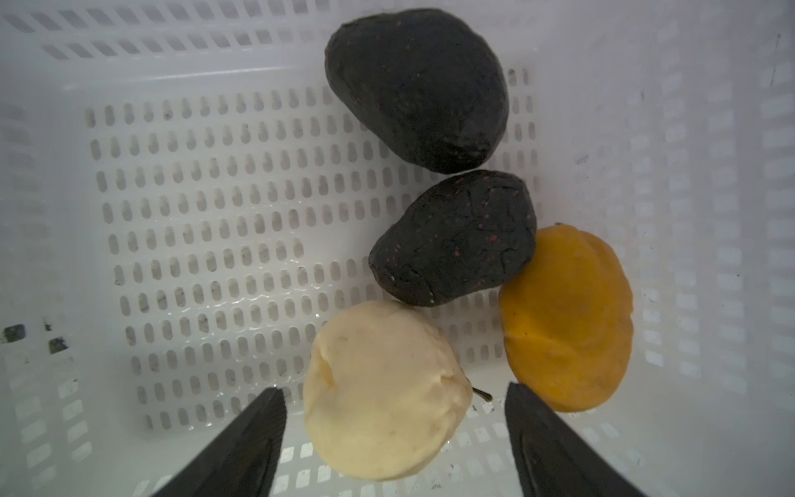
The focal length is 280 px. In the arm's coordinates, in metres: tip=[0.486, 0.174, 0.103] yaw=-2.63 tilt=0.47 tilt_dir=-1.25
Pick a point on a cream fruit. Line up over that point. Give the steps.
Cream fruit: pixel (383, 400)
Going straight down, the gripper lands at: (387, 382)
Error right in the image ≈ -0.001 m
Error up in the image ≈ -0.006 m
Image right, in the arm's axes = (cos(yaw), sin(yaw)) = (cos(-2.63), sin(-2.63)) = (-0.872, -0.490)
Image up, in the arm's axes = (-sin(yaw), cos(yaw)) = (0.490, -0.872)
Move = error right × image right + error up × image up = -0.001 × (-0.872, -0.490) + (-0.006) × (0.490, -0.872) = (-0.002, 0.006) m
Target = tip + move = (0.486, 0.174) + (-0.002, 0.006) = (0.484, 0.180) m
Distance to move = √((-0.002)² + 0.006²) = 0.006 m
Lined up before the move (within 0.02 m)? 0.006 < 0.02, so yes
